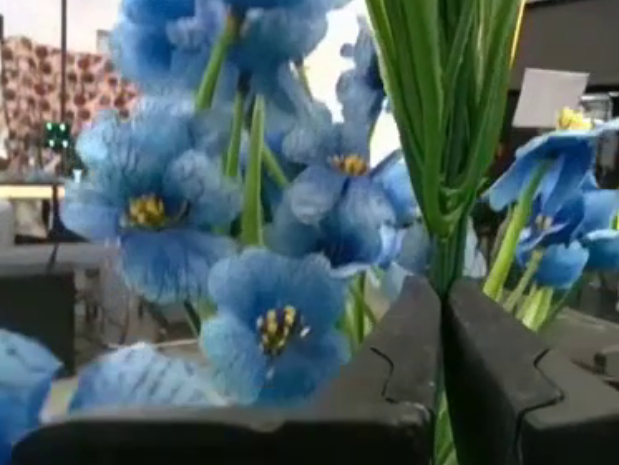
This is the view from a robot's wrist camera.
Looking at point [465, 424] and point [100, 266], the one further back is point [100, 266].
In camera coordinates, point [483, 411] has a depth of 71mm.
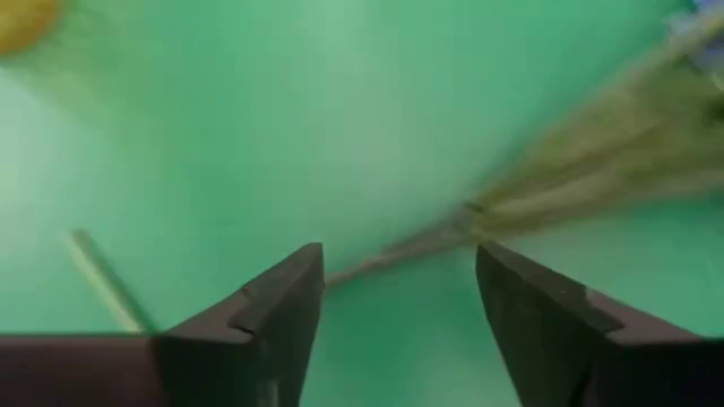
In camera coordinates, point [700, 285] has a depth of 134mm.
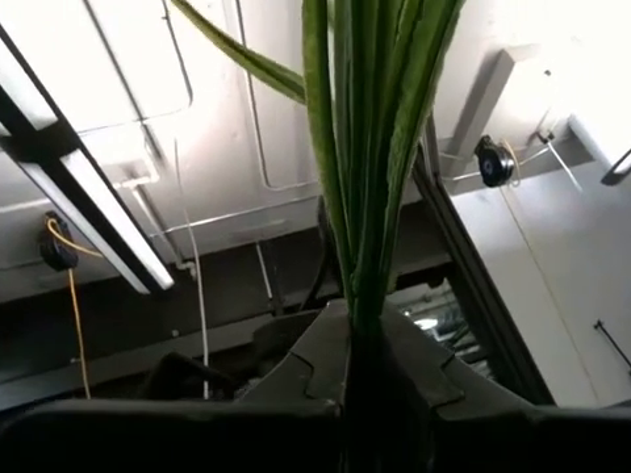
In camera coordinates, point [45, 135] has a depth of 1135mm.
